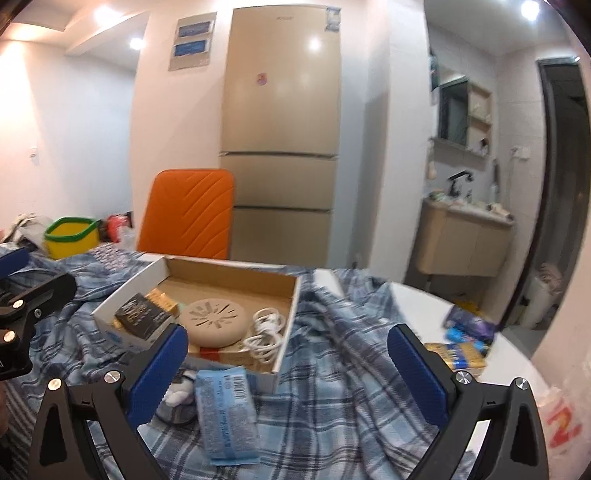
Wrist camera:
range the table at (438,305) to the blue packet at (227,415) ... 0.388 m
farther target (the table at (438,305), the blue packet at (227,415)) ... the table
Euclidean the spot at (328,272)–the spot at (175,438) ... 0.392 m
